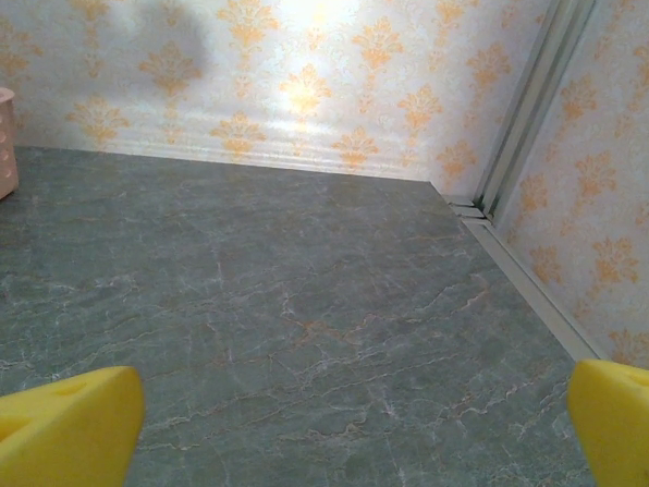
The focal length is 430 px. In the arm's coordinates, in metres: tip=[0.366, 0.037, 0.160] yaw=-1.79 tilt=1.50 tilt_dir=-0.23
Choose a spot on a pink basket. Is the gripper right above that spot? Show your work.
Pink basket: pixel (8, 165)
Spot straight below the gripper: below the image
Error right in the image ≈ -0.267 m
Error up in the image ≈ 0.261 m
Image right, in the arm's axes = (cos(yaw), sin(yaw)) = (cos(-1.79), sin(-1.79)) = (-0.217, -0.976)
Image up, in the arm's axes = (-sin(yaw), cos(yaw)) = (0.976, -0.217)
Move = error right × image right + error up × image up = -0.267 × (-0.217, -0.976) + 0.261 × (0.976, -0.217) = (0.313, 0.204) m
Goal = tip + move = (0.366, 0.037) + (0.313, 0.204) = (0.679, 0.241) m
Length of the move = √(0.313² + 0.204²) = 0.374 m
Lined up (within 0.02 m)? 0.374 ≥ 0.02, so no
